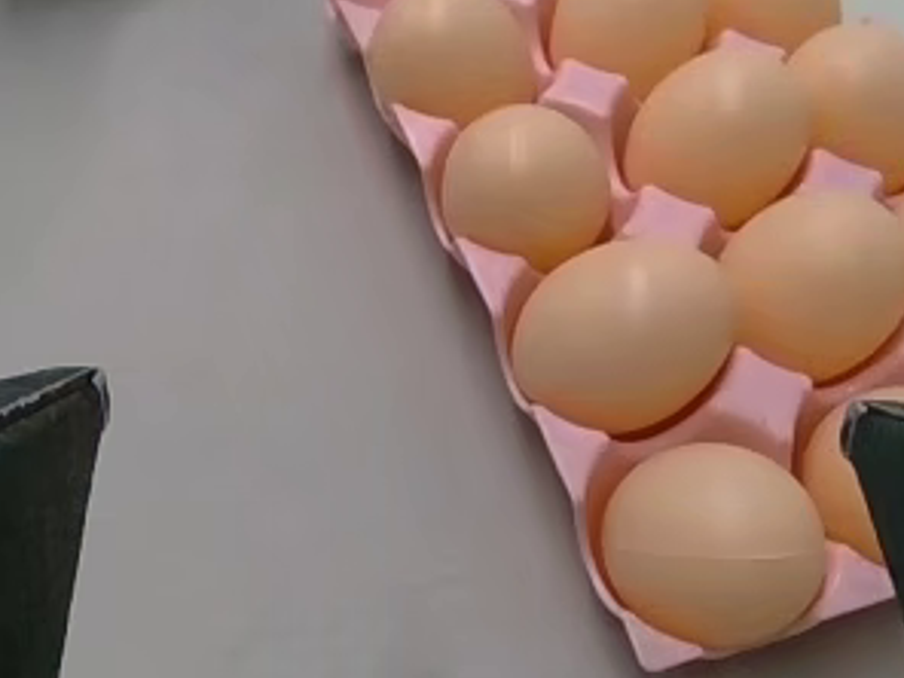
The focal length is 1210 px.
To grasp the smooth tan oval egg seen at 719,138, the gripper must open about 4 cm.
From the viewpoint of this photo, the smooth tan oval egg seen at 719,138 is 27 cm away.
